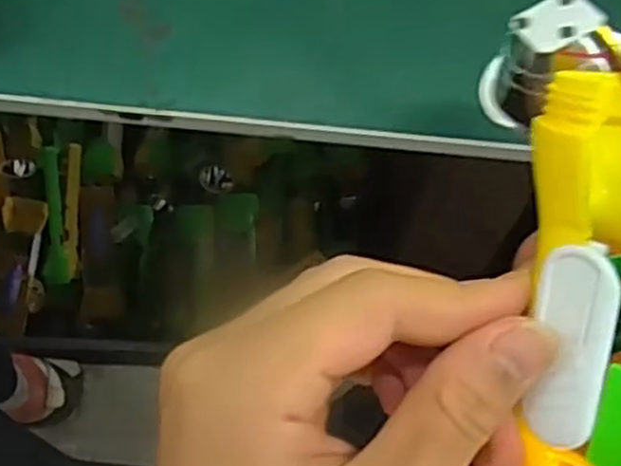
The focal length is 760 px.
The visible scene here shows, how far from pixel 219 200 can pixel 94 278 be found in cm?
19.0

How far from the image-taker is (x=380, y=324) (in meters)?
0.168

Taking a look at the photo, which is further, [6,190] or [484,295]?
[6,190]

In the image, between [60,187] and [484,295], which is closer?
[484,295]

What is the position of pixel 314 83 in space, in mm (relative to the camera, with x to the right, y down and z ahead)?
(1, -56, 282)

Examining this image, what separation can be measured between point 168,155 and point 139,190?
59mm

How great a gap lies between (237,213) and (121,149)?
0.569 feet

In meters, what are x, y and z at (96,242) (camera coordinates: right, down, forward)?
(-0.277, 0.012, 0.964)

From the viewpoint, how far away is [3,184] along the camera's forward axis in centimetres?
92.7

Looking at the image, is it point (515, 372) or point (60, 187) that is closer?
point (515, 372)

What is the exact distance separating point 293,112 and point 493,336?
0.138 m

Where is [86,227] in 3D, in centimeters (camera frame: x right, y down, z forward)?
(-28.9, -0.7, 96.3)

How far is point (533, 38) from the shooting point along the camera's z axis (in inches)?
8.30

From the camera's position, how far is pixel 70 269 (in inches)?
36.73

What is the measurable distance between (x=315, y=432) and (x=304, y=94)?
0.148 m

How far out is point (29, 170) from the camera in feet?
3.041

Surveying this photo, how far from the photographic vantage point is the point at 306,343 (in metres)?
0.165

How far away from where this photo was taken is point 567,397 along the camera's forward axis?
0.582 ft

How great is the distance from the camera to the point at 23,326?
3.031ft

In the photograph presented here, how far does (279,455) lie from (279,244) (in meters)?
0.850

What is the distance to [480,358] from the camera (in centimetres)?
17.0
